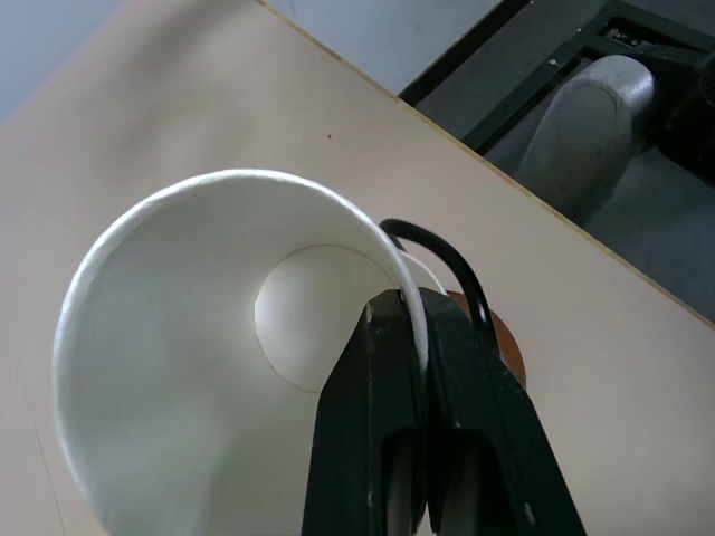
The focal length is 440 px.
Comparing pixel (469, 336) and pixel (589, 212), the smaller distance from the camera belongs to pixel (469, 336).
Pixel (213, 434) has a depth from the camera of 0.109 m.
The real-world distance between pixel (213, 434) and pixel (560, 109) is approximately 0.398 m.
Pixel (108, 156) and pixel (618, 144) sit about 0.473 m from each other.
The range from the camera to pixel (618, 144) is 0.371 m.
